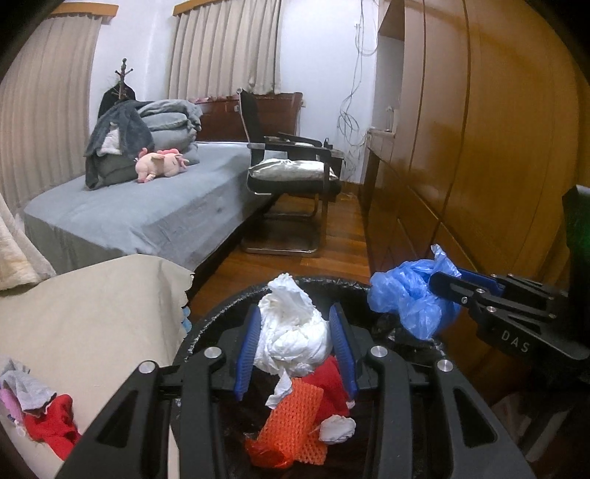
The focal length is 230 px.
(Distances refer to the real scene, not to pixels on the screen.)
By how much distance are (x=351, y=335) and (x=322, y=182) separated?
1.061 m

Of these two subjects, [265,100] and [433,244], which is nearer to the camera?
[433,244]

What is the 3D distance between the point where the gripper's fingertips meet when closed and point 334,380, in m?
0.242

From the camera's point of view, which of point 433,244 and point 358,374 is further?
point 433,244

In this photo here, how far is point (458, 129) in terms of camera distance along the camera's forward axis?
0.386 m

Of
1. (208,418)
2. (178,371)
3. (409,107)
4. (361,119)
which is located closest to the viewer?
(208,418)

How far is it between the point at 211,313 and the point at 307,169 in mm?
988

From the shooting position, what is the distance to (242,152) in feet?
5.205

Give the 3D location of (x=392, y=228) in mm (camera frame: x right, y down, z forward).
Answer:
(435, -102, 940)

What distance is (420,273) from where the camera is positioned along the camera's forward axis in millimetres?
171

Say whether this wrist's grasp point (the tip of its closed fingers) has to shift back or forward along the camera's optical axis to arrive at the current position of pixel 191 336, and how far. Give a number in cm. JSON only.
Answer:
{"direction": "forward", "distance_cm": 10.6}

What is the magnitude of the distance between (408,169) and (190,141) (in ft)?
4.155

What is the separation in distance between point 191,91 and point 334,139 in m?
1.770

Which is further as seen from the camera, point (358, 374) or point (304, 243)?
point (304, 243)

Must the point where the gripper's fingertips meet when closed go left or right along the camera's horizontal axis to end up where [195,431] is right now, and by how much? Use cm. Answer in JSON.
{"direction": "left", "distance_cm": 2.6}

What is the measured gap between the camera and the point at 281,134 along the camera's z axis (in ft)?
4.452

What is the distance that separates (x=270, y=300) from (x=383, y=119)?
2.292 m

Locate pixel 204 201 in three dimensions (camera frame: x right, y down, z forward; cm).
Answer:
(-39.2, -21.7, 91.2)

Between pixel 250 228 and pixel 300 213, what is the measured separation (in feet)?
1.505

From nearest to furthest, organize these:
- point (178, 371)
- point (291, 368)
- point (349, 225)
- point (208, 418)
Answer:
point (208, 418), point (178, 371), point (291, 368), point (349, 225)

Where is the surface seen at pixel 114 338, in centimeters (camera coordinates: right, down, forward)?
(-25.0, 12.1, 21.9)

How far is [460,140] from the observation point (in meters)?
0.384

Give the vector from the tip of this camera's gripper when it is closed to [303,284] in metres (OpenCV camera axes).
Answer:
(0.013, 0.015, 0.206)

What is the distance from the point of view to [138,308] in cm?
27.4

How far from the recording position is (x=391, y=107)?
1.543m

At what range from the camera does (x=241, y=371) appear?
73 mm

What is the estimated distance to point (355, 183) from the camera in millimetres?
2274
